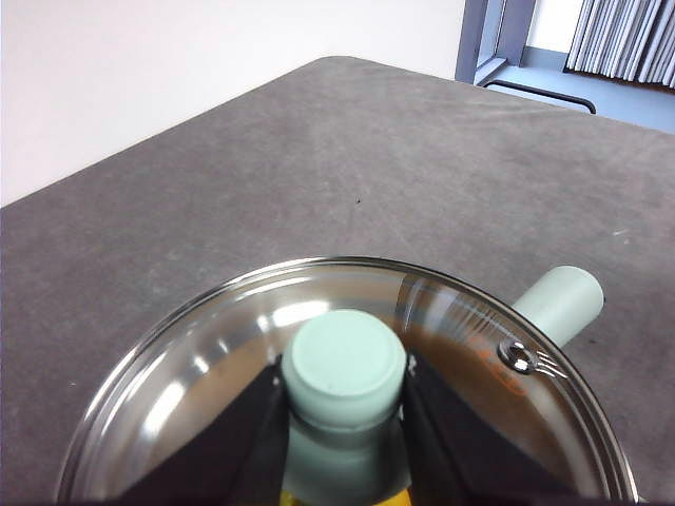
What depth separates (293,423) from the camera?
105mm

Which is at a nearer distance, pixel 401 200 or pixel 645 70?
pixel 401 200

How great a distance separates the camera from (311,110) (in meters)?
0.673

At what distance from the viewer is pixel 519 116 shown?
669 mm

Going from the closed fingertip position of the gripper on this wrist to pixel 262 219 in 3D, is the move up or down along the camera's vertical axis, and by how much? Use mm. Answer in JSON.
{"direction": "up", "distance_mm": 63}

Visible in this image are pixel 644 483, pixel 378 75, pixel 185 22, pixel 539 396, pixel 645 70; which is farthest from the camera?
pixel 645 70

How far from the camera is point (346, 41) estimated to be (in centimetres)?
88.5

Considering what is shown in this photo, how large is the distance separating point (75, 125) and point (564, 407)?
0.546 m

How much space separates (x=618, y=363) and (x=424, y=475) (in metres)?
0.322

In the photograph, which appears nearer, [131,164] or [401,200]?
[401,200]

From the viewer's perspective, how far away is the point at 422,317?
7.37 inches

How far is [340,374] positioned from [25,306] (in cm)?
38.2

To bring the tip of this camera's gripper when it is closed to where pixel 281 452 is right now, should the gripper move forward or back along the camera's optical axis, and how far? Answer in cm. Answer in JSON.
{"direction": "back", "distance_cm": 2.1}

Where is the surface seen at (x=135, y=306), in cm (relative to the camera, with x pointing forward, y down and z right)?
(38.5, 4.2, -16.8)

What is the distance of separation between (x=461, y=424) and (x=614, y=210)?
0.496 meters

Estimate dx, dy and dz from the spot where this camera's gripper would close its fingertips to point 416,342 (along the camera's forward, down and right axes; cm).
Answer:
(6.2, 0.5, 2.6)

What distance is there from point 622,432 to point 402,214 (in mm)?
266

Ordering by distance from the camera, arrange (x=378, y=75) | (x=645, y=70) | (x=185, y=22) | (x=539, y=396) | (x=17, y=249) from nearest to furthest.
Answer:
1. (x=539, y=396)
2. (x=17, y=249)
3. (x=185, y=22)
4. (x=378, y=75)
5. (x=645, y=70)

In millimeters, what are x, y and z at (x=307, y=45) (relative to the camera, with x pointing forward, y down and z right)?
(799, -345, -63)

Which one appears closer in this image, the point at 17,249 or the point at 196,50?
the point at 17,249

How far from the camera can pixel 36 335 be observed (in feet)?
1.182

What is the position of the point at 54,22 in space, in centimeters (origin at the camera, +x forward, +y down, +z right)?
(46.1, -22.3, -28.0)

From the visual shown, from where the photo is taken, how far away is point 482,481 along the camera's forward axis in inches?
2.75

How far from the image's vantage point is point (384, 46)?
3.310 ft

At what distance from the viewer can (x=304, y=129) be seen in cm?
63.0

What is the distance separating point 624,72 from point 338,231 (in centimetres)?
297.5

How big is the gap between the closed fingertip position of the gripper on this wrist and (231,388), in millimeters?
71
